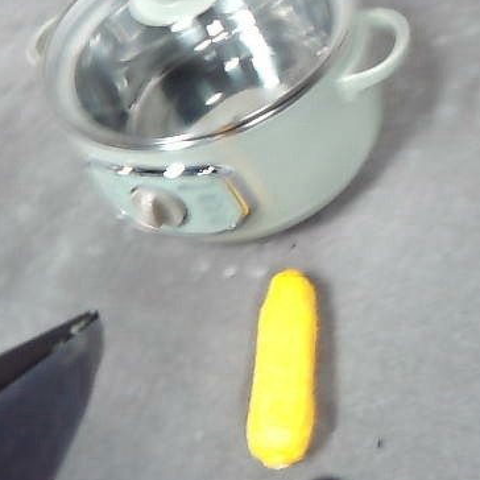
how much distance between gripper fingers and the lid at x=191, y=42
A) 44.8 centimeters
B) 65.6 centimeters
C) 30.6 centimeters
A) 44.8 centimeters
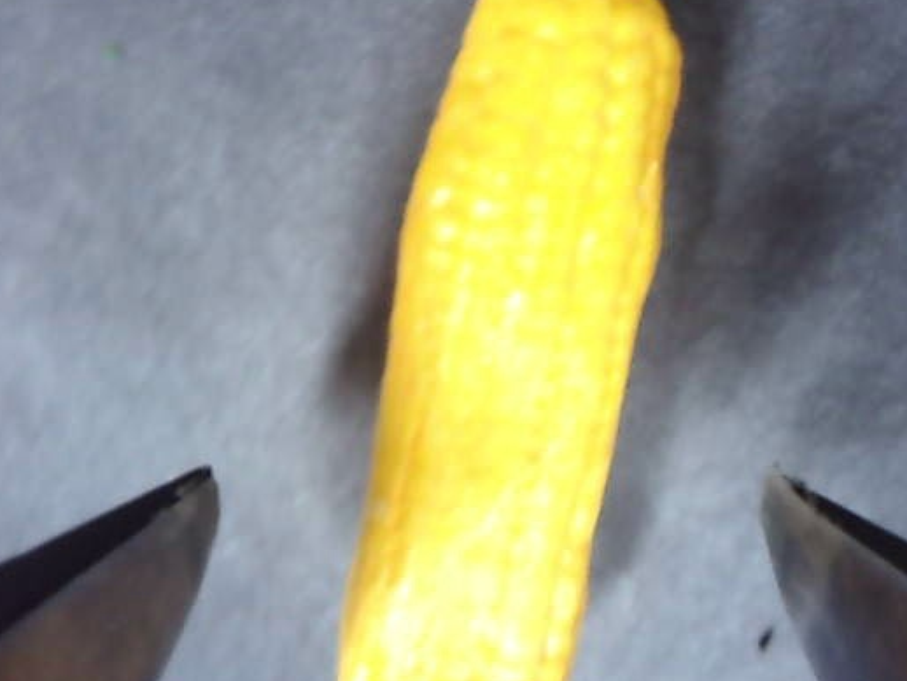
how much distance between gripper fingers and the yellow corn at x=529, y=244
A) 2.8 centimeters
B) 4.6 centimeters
B) 4.6 centimeters
